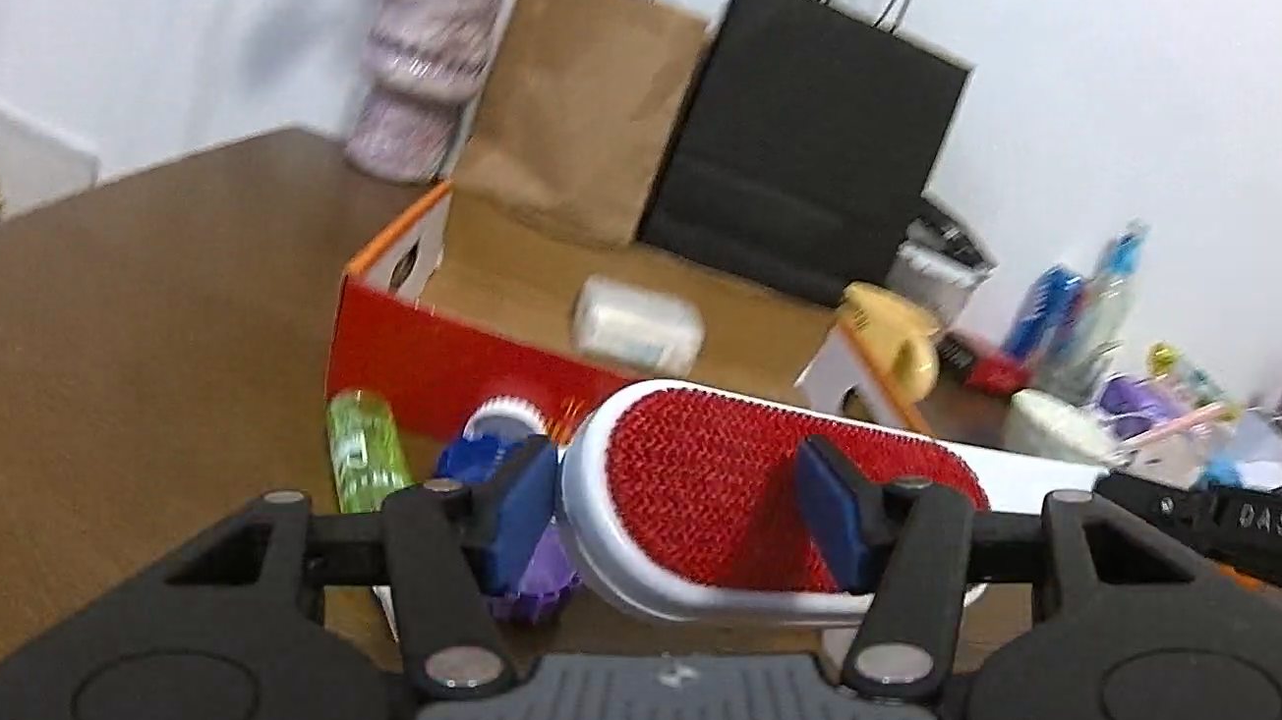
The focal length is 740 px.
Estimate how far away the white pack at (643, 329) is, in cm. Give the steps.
True span ~ 9.3 cm
Endpoints: (574, 312), (702, 344)
Span in pixels = sqrt((702 - 574)**2 + (344 - 312)**2) = 132 px
Distance from the camera = focal length * true span / span in pixels = 740 * 9.3 / 132 = 52.1 cm
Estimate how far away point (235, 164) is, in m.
0.578
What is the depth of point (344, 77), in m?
0.790
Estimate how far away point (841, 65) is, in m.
0.693
